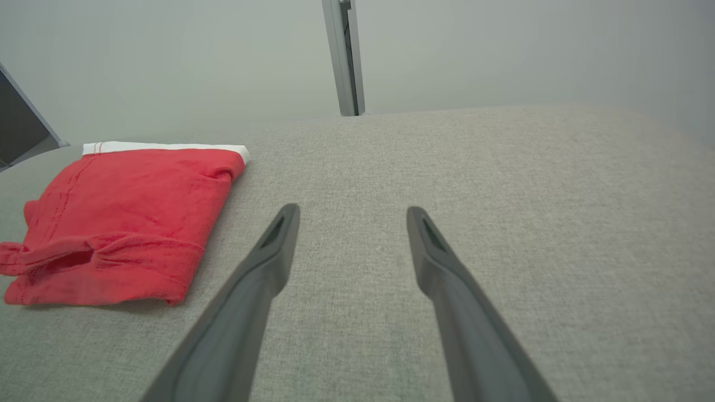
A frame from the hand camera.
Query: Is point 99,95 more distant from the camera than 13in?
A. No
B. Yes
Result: B
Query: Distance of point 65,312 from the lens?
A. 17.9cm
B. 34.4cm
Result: A
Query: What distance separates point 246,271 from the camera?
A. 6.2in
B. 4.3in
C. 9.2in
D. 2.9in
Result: D
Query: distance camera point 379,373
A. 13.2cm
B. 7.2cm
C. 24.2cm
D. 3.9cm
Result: A
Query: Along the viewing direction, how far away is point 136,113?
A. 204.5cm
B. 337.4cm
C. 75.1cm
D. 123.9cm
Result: C
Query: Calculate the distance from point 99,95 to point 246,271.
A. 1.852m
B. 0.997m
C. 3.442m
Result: B
